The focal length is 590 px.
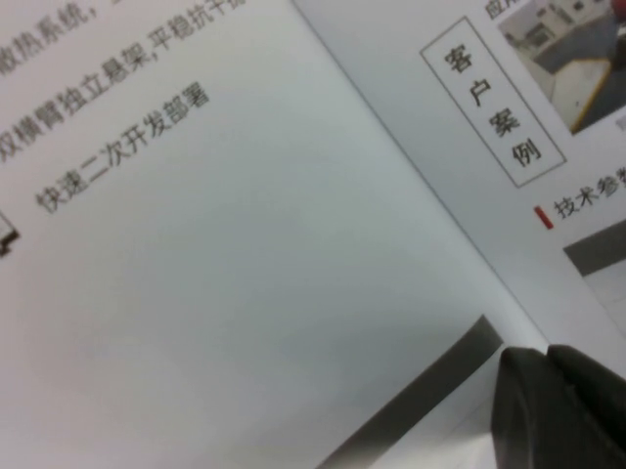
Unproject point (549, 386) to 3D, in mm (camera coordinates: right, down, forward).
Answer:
(37, 23, 93)

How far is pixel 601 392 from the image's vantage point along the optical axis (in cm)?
9.1

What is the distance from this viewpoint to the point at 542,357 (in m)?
0.105

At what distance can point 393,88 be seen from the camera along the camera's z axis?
139 mm

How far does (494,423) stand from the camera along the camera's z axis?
11.5cm

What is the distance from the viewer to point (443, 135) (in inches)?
5.49

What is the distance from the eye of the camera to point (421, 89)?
5.46 inches

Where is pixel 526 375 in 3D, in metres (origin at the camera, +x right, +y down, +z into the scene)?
(0.035, 0.022, 0.096)

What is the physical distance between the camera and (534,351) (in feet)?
0.355

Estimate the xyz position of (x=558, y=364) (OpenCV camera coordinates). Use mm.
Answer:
(42, 21, 101)

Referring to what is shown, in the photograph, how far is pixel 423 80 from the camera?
0.454 feet

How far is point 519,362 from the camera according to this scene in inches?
4.00

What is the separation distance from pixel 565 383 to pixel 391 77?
0.256ft

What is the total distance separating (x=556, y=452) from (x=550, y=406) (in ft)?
0.041
